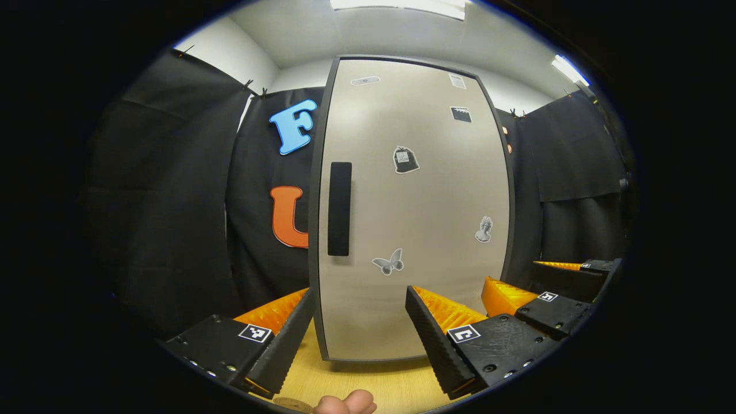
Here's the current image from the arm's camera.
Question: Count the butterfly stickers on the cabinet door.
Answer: There is one butterfly sticker on the door.

Question: So how far away from us is the beige cabinet door near (414, 230) in this picture in mm?
Answer: 269

Question: what depth is the black vertical handle near (339, 208) at
Give it in mm.
Answer: 245

Question: Measure the straight-line distance from the black vertical handle near (339, 208) to the beige cabinet door near (414, 230). Give it in mm.
Answer: 118

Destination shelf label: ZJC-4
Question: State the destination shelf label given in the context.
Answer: ZJC-4

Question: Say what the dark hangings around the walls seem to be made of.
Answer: Black fabric

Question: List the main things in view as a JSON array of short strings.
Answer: ["cabinet with a beige door", "black handle", "stickers", "blue letter F", "orange letter U", "black curtains", "gripper fingers", "ceiling lights", "fingertips"]

